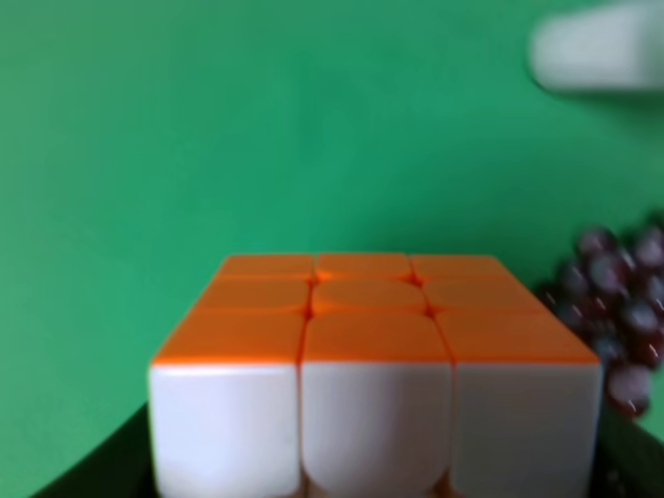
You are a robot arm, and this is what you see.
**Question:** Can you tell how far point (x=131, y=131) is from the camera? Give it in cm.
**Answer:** About 27.5 cm.

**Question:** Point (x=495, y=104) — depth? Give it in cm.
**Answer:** Roughly 31.8 cm.

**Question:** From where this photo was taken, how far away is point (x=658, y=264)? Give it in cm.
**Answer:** Roughly 31.9 cm.

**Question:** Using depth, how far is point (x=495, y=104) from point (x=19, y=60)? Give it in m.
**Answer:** I'd say 0.217 m.

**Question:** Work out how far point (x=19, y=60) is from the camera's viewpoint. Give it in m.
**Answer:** That's 0.259 m.

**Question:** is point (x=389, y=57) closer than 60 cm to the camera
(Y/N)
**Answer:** Y.

